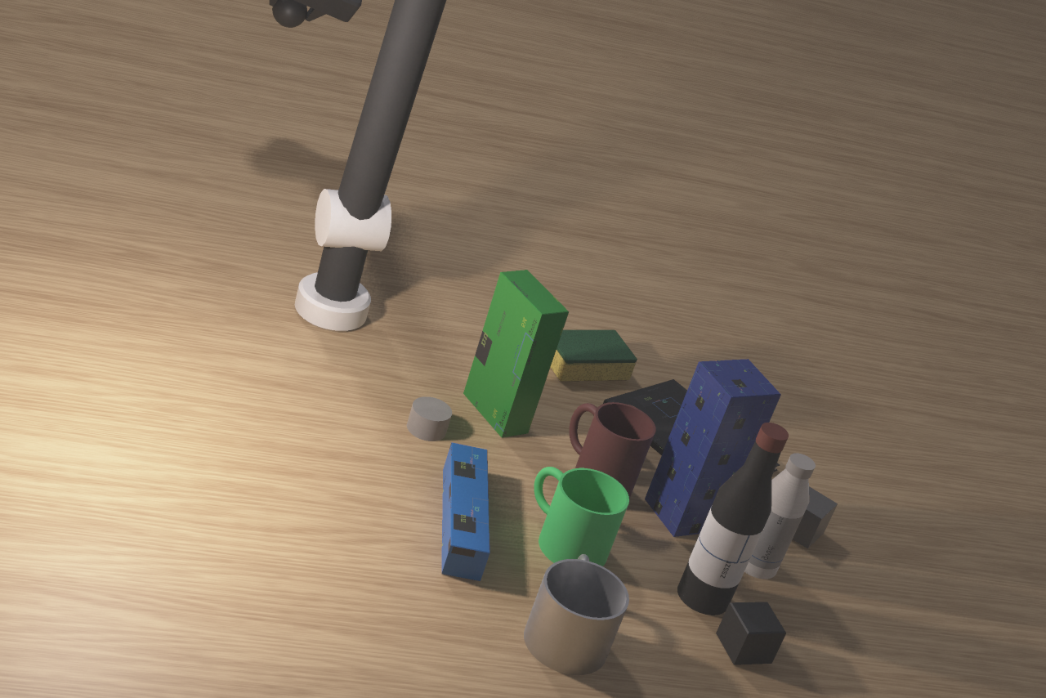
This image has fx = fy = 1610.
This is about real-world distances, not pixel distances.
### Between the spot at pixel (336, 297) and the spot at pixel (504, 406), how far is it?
Approx. 0.27 metres.

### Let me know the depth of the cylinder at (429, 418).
Approx. 1.87 metres.

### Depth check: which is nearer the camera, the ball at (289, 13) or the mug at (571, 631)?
The mug.

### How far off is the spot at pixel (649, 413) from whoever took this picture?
Approx. 2.05 metres.

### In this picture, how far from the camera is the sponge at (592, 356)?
Approx. 2.08 metres.

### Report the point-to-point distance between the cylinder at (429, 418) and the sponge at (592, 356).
Approx. 0.30 metres.

